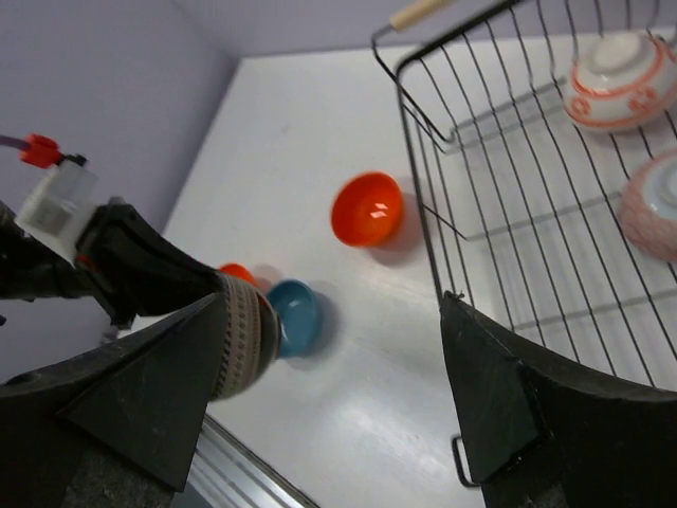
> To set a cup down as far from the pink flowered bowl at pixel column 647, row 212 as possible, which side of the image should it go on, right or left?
left
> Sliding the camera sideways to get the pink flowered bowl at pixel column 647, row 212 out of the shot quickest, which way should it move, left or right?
left
